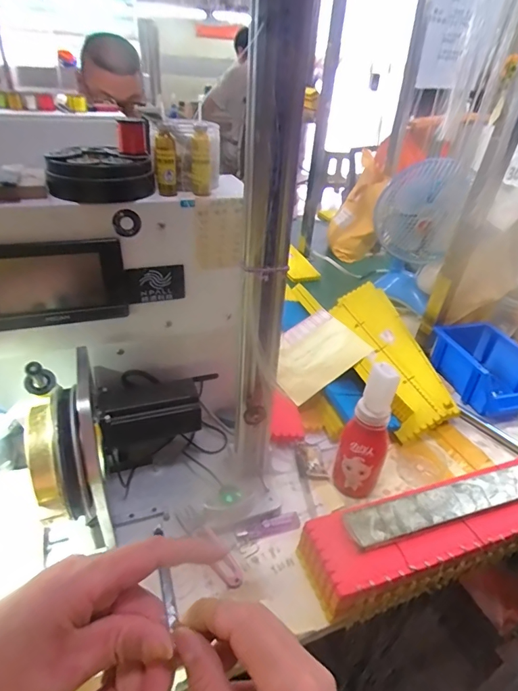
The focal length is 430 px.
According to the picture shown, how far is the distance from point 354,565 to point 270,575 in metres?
0.103

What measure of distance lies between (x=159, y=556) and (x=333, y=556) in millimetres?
214

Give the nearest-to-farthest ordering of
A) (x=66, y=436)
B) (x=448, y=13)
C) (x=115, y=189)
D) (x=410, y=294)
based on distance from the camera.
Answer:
(x=66, y=436), (x=115, y=189), (x=410, y=294), (x=448, y=13)

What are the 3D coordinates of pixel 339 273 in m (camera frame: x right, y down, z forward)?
(0.234, -0.209, 1.241)

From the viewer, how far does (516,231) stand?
70.9cm

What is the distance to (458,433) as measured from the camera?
66.0 centimetres

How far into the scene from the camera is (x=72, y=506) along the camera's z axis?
363 mm

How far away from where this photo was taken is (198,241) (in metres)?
0.447

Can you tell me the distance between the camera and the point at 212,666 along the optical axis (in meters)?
0.256

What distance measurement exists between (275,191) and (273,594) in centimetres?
40.1

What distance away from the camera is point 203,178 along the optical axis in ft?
1.401

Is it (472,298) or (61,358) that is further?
(472,298)

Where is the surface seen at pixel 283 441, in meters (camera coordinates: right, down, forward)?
(0.034, 0.134, 0.599)

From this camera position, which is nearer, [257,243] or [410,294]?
[257,243]

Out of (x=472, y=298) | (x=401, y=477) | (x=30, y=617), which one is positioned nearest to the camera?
(x=30, y=617)

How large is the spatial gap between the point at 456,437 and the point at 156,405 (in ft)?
1.488

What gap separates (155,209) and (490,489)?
1.573 ft

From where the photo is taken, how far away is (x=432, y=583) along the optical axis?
0.444 meters

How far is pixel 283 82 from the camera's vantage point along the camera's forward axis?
1.012 ft

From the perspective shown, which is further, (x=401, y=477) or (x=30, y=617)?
(x=401, y=477)

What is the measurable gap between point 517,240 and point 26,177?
27.88 inches

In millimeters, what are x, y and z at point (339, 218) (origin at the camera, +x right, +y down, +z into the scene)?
(273, -428, 1447)

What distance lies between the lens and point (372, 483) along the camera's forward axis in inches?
21.93
